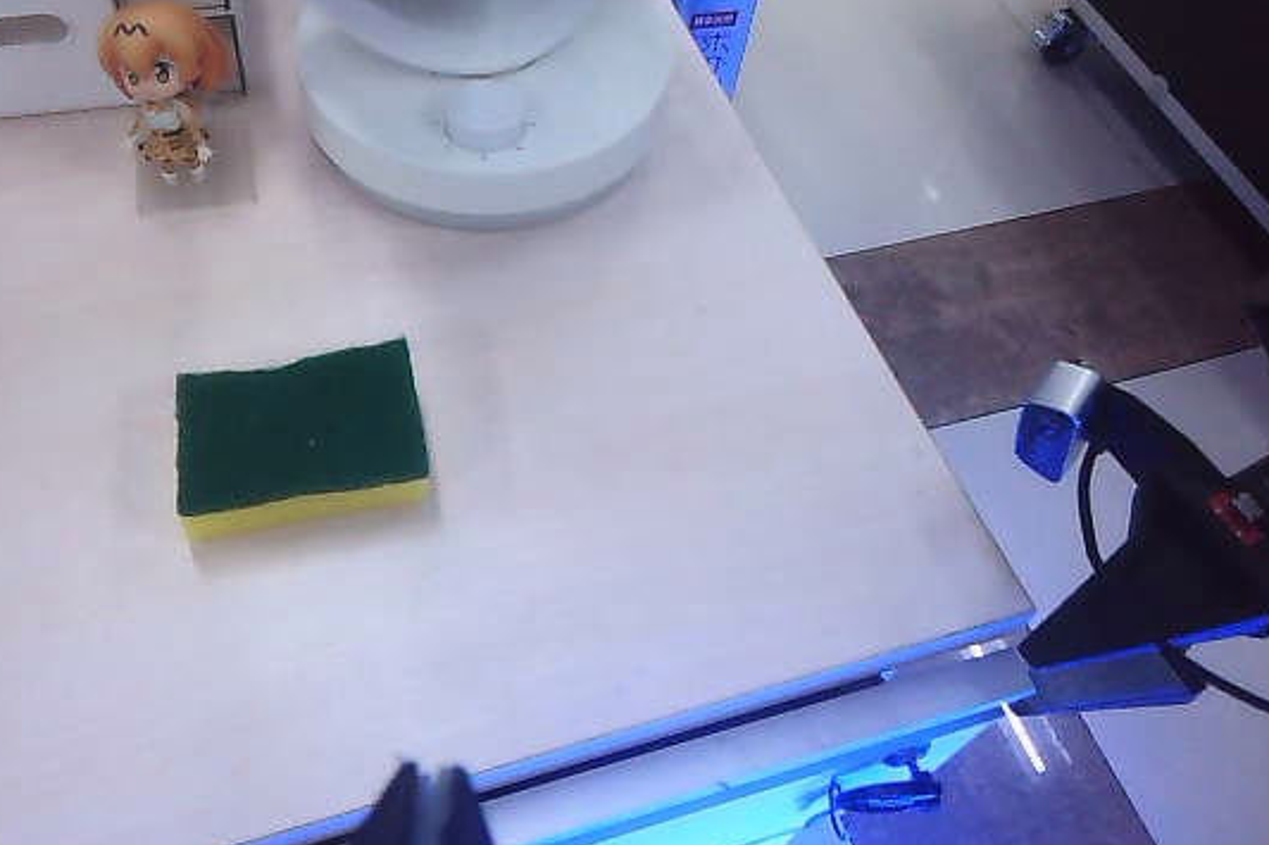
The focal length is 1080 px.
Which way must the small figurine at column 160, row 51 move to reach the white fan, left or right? right
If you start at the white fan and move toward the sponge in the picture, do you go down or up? down
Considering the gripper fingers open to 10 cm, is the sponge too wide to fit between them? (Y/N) N
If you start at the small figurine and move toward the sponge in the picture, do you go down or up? down
